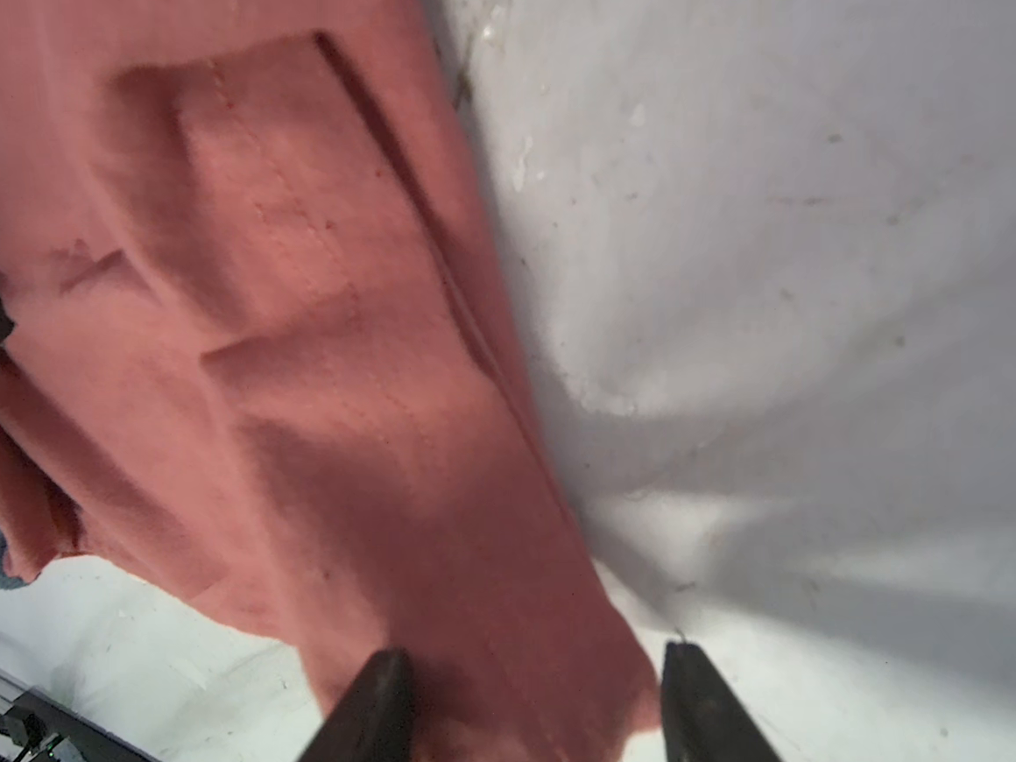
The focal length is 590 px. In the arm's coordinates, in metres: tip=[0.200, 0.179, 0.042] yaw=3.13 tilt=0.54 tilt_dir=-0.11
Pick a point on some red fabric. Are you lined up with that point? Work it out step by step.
Red fabric: pixel (70, 77)
Spot straight below the gripper: (525, 681)
Gap right in the picture ~ -0.060 m
Gap up in the picture ~ 0.083 m
Picture right, in the arm's axes = (cos(yaw), sin(yaw)) = (cos(3.13), sin(3.13)) = (-1.000, 0.012)
Picture up, in the arm's axes = (-sin(yaw), cos(yaw)) = (-0.012, -1.000)
Move = gap right * picture right + gap up * picture up = -0.060 * (-1.000, 0.012) + 0.083 * (-0.012, -1.000) = (0.059, -0.084) m
Goal = tip + move = (0.200, 0.179) + (0.059, -0.084) = (0.259, 0.095) m
Length of the move = sqrt(0.059**2 + (-0.084)**2) = 0.103 m
Lined up (within 0.02 m)? 0.103 >= 0.02, so no
